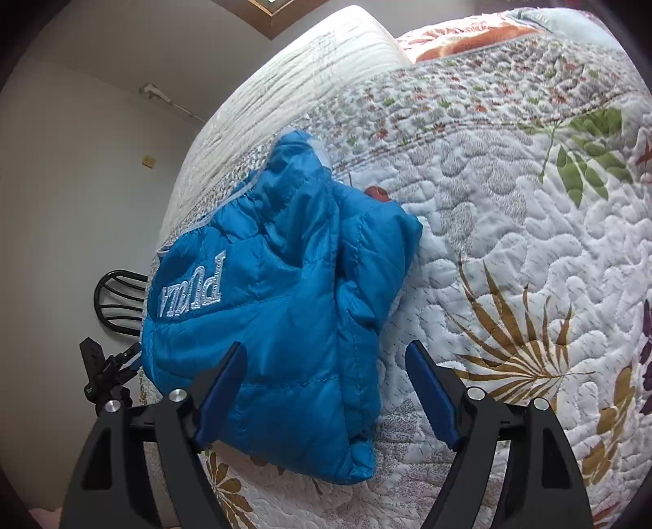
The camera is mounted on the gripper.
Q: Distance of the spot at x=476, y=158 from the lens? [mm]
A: About 139 mm.
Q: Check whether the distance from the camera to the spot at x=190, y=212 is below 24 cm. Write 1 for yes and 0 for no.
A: 0
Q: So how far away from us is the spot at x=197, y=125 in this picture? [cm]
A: 142.8 cm or so.
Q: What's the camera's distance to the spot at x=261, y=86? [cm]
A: Depth: 51.5 cm.
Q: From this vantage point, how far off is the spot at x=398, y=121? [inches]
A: It's roughly 7.4 in from the lens.
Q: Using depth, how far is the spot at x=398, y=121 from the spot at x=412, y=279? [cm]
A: About 14.5 cm apart.
